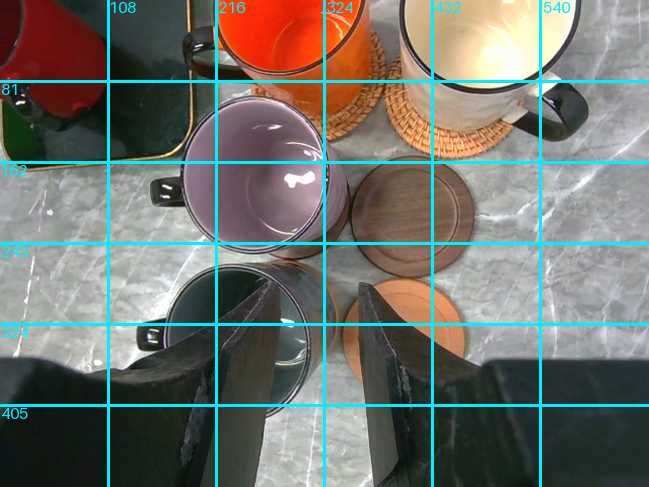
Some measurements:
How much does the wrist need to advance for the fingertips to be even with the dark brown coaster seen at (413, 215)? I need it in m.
roughly 0.122 meters

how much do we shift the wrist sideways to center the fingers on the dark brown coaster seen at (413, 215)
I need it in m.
right: 0.064 meters

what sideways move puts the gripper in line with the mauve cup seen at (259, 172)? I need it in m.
left: 0.052 meters

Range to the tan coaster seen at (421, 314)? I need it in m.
roughly 0.291 meters

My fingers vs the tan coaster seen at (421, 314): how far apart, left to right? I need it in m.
right: 0.070 meters

